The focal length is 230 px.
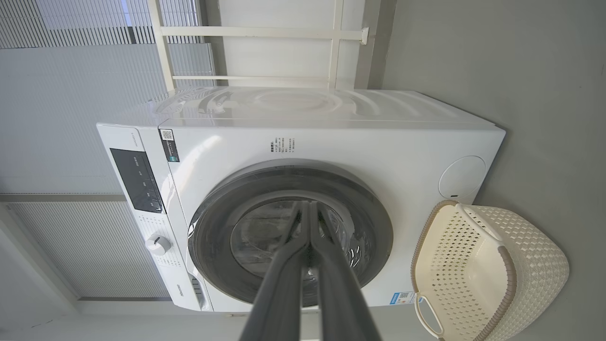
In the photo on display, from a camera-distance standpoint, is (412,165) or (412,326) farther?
(412,326)

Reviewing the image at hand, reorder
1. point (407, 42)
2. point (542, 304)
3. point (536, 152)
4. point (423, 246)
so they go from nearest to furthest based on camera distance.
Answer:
point (542, 304) < point (536, 152) < point (423, 246) < point (407, 42)

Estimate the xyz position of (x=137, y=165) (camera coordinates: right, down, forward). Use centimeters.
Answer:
(-31.2, -0.8, 43.2)

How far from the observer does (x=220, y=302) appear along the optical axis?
622mm

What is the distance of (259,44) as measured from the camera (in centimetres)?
98.2

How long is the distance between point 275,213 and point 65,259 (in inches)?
83.70

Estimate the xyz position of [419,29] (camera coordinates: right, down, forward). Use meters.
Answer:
(0.382, -0.457, 0.746)

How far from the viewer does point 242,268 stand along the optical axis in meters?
0.57

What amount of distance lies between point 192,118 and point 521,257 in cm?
57.7

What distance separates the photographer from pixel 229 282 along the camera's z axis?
0.56m

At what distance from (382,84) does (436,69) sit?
348 millimetres

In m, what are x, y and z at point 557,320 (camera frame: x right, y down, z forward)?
(0.409, 0.244, 0.344)

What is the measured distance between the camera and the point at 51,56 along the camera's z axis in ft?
3.33

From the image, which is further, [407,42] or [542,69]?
[407,42]

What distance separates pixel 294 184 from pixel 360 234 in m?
0.20

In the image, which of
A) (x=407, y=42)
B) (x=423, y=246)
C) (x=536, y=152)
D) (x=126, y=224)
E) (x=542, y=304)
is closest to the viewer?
(x=542, y=304)

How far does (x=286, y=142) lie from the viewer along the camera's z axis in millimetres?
413

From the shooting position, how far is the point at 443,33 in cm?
63.2

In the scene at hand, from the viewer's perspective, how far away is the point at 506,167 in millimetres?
446

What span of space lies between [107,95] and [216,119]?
1.08 meters

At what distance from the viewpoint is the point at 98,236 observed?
61.10 inches

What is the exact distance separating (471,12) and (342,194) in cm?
53.8
